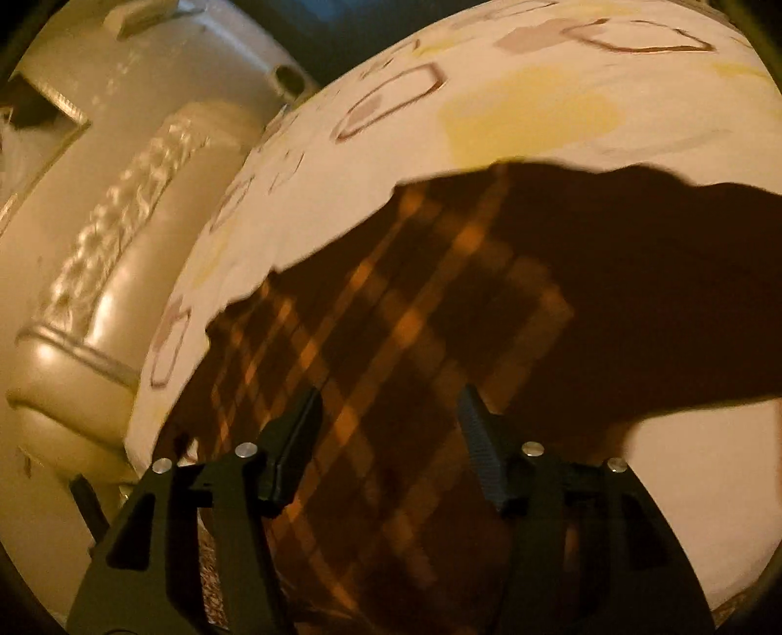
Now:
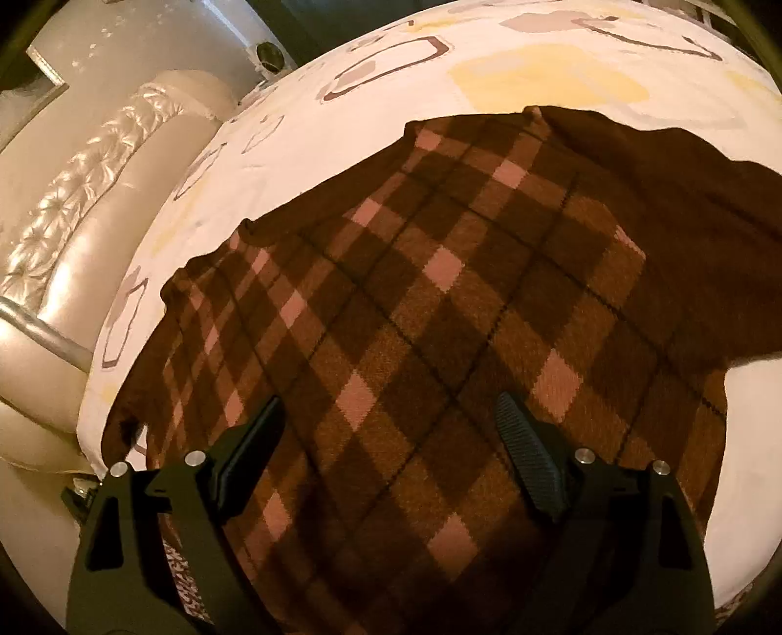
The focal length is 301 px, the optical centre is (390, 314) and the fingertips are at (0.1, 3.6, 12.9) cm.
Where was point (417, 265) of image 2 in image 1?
[400, 322]
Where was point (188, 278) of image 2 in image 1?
[229, 319]
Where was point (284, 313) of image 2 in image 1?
[303, 357]
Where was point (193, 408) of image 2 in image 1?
[237, 428]
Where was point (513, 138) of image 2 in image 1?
[478, 199]
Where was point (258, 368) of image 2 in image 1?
[285, 398]
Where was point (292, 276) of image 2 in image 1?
[308, 327]
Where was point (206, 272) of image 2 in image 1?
[243, 316]
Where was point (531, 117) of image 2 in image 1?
[495, 176]
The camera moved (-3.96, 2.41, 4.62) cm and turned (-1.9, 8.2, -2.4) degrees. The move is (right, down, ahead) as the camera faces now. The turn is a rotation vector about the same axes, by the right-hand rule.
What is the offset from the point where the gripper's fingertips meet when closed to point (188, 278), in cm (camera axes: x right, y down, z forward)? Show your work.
Match in image 1: (229, 319)
Lens distortion: too large to triangulate
Estimated depth ≈ 25.7 cm
Right of the camera ≈ -20.7 cm
Down from the camera ≈ -3.8 cm
Offset = (right, down, depth) − fingertips = (-20.7, -3.8, 25.7) − (0.1, 3.6, 12.9) = (-20.8, -7.4, 12.8) cm
Between the fingers? no
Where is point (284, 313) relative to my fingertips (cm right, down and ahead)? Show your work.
Match in image 1: (303, 357)
Lens distortion: small
With the camera's turn undone = (303, 357) rotated by (1.9, -8.2, 2.4) degrees = (253, 344)
Disparity in x = 253 − 284 = -31 px
Pixels from centre = 253 − 390 = -137 px
Depth = (focal length × move right − pixels from centre × move ahead) ÷ disparity = (301 × (-3.96) − (-137) × 4.62) ÷ (-31) = (-1191.96 − (-632.94)) ÷ (-31) = -559.02 ÷ (-31) = 18.0 cm
Right of the camera ≈ -6.6 cm
Down from the camera ≈ -0.1 cm
Offset = (right, down, depth) − fingertips = (-6.6, -0.1, 18.0) − (0.1, 3.6, 12.9) = (-6.7, -3.7, 5.1) cm
Between the fingers? no
